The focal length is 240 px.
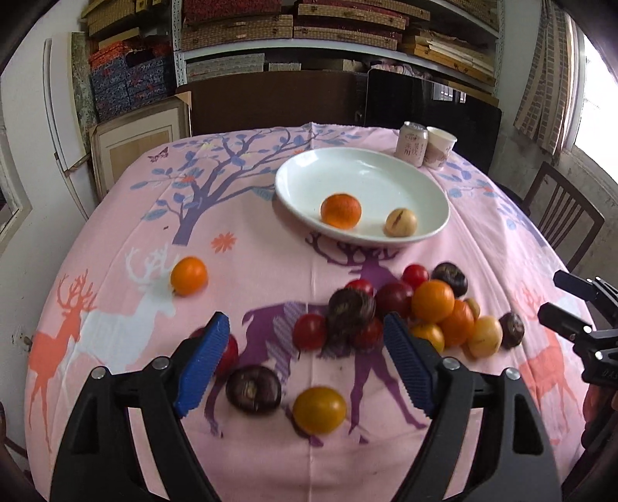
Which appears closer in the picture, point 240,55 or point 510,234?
point 510,234

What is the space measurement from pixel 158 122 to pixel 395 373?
1.30m

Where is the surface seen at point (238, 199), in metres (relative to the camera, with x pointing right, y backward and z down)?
(-0.100, -0.338, -0.082)

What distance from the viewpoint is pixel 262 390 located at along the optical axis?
0.15 metres

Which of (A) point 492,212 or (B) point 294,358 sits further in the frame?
(A) point 492,212

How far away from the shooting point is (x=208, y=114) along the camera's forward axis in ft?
3.11

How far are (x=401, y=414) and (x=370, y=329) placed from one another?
0.08 metres

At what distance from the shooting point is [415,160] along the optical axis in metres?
0.44

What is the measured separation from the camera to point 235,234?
11.22 inches

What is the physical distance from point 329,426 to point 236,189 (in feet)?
1.11

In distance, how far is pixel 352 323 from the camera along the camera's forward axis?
0.16 m

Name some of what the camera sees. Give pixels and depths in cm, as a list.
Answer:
- white plate (371, 182): 38.2 cm
- lone small orange (188, 275): 21.1 cm
- orange mandarin (341, 211): 25.8 cm
- drink can (412, 144): 41.3 cm
- paper cup (439, 148): 41.1 cm
- yellow passion fruit (401, 222): 25.9 cm

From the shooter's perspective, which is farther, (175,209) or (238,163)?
(238,163)

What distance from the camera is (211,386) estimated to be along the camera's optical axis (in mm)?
163

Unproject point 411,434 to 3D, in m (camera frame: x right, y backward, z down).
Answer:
(0.083, -0.133, 0.141)

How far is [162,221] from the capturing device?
0.981 ft

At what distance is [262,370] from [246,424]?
0.158 ft

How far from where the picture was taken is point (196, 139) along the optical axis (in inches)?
20.47
